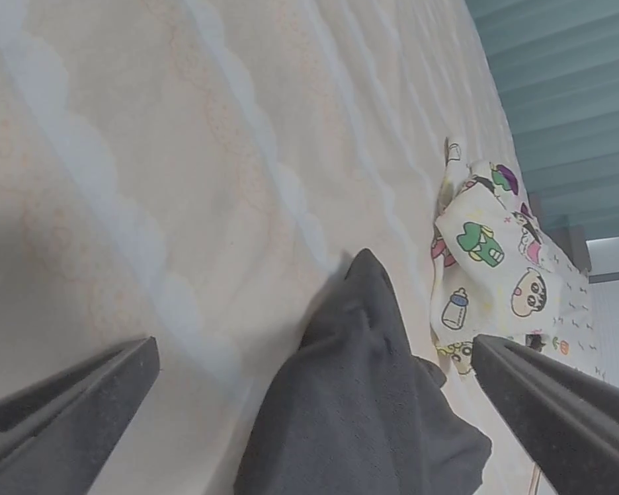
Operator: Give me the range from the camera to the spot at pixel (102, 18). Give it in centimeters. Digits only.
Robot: 8.8
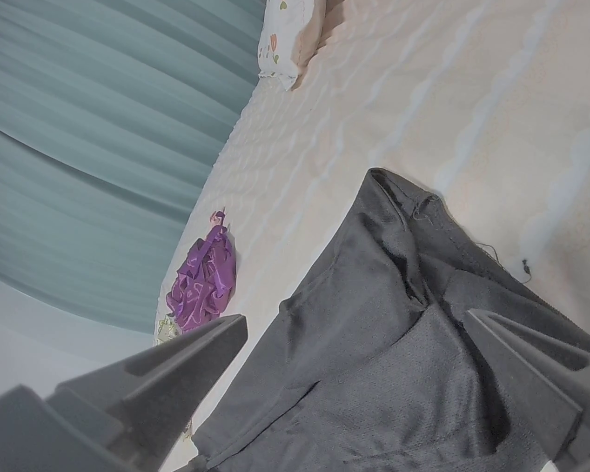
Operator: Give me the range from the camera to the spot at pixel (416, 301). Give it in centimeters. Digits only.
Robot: 13.2
